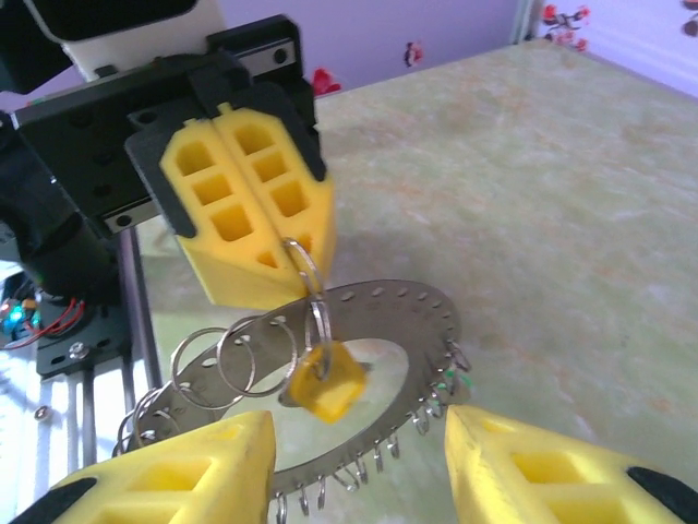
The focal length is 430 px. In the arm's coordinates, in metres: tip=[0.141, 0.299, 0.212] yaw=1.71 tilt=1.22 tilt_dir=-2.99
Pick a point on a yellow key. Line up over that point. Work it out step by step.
Yellow key: at (326, 384)
Going straight down, the gripper lands: below the image
Gap right in the image ≈ -0.012 m
Gap up in the image ≈ 0.026 m
Image right, in the arm's axes = (cos(yaw), sin(yaw)) = (cos(1.71), sin(1.71)) = (-0.139, 0.990)
Image up, in the arm's axes = (-sin(yaw), cos(yaw)) = (-0.990, -0.139)
Move = gap right × image right + gap up × image up = -0.012 × (-0.139, 0.990) + 0.026 × (-0.990, -0.139) = (-0.024, -0.015) m
Target = tip + move = (0.141, 0.299) + (-0.024, -0.015) = (0.117, 0.284) m
Length of the move = √((-0.024)² + (-0.015)²) = 0.028 m
Already lined up (within 0.02 m)? 0.028 ≥ 0.02, so no
